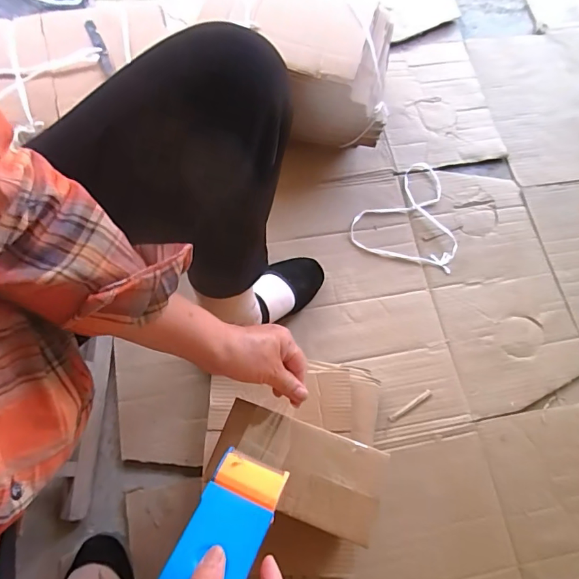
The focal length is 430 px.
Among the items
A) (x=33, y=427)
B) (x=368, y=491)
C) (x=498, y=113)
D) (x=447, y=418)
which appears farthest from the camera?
(x=498, y=113)

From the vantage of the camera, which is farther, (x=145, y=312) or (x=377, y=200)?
(x=377, y=200)

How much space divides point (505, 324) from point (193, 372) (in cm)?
50.8

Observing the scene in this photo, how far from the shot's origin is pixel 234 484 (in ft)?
1.200

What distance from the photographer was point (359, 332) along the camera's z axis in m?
0.709

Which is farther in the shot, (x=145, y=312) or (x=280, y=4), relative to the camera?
(x=280, y=4)

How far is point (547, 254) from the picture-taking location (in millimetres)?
757

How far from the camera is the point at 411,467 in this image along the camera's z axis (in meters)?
0.630

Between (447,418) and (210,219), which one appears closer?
(210,219)

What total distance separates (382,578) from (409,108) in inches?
31.11

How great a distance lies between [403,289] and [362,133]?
0.268 metres

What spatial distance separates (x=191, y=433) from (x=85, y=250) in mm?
403

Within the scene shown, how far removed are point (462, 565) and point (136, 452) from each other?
48.2cm

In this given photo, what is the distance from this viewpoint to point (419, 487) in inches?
24.47

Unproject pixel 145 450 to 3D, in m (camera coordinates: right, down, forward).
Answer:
(-0.209, 0.233, 0.630)

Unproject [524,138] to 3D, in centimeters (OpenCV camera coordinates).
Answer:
(44.9, -28.9, 82.9)

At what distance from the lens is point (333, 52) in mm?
666

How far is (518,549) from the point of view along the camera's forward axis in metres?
0.598

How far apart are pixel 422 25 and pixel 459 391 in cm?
72.1

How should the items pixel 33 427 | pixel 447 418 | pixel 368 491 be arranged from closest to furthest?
pixel 33 427 → pixel 368 491 → pixel 447 418

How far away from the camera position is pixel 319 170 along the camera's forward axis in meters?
0.787

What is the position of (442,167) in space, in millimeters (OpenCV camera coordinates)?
(283, -225, 802)

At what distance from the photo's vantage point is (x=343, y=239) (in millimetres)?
759
